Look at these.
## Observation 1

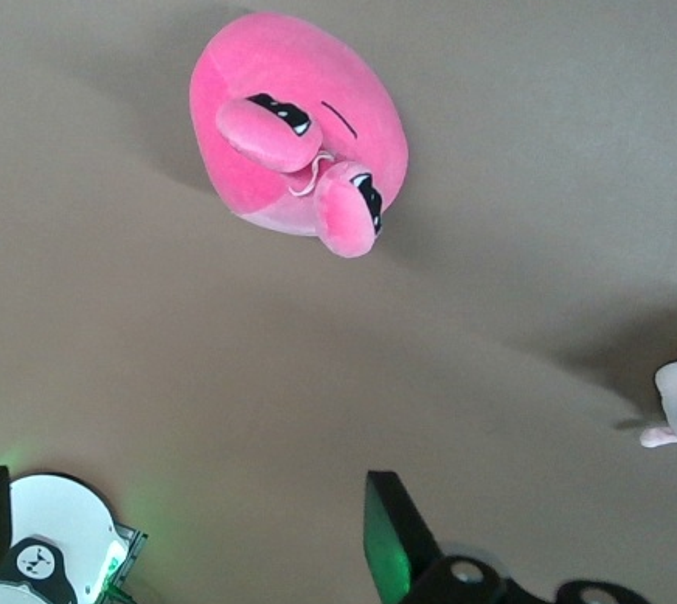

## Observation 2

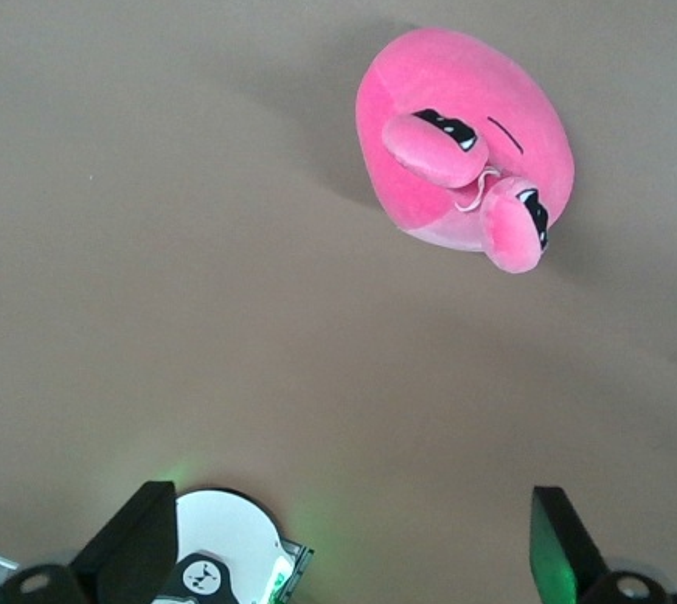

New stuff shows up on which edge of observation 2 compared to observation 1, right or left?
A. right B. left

B

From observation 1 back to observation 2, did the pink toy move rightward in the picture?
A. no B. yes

B

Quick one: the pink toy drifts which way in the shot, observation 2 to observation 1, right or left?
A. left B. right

A

